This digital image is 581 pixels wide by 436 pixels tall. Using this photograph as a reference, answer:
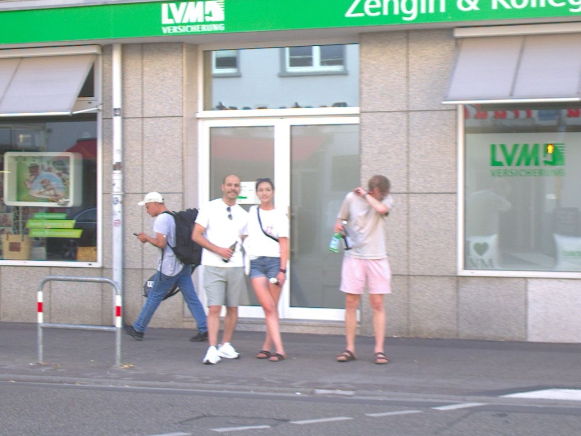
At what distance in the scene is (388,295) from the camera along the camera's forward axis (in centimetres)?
1425

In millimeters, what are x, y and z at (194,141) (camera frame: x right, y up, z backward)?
(-1101, 870, -17349)

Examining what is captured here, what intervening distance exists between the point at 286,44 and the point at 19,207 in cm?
443

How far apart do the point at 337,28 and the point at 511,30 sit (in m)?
1.90

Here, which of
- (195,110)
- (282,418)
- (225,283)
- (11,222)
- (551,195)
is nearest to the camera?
(282,418)

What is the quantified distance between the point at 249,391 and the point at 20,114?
5.95 meters

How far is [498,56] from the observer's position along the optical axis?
51.5 feet

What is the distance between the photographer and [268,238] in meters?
14.6

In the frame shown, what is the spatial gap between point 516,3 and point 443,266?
9.33 ft

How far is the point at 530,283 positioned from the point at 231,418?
5.22 meters

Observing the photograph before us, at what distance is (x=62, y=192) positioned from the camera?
18755 mm

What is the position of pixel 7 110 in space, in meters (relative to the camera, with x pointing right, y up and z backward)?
(-3.34, 1.26, -17.85)

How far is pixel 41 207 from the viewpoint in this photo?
62.0 feet

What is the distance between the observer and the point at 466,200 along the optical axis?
1600cm

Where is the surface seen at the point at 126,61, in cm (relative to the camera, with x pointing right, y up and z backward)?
(-190, 179, -1754)

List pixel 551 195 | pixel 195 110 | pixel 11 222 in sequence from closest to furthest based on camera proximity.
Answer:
1. pixel 551 195
2. pixel 195 110
3. pixel 11 222

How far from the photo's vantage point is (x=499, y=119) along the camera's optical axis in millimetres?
16944

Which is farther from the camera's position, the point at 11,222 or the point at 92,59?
the point at 11,222

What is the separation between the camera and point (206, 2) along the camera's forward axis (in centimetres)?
1726

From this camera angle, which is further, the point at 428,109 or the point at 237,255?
the point at 428,109

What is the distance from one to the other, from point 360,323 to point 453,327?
199 centimetres

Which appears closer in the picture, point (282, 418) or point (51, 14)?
point (282, 418)

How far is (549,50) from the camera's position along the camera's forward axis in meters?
15.5
